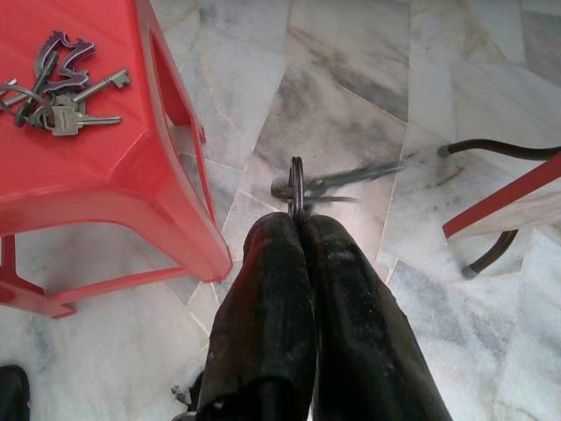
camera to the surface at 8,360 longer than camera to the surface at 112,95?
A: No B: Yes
B
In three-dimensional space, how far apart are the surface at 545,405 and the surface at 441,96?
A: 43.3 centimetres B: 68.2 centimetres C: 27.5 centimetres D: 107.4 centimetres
B
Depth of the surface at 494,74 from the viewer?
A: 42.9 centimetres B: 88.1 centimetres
B
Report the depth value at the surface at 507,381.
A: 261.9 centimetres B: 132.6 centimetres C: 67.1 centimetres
C
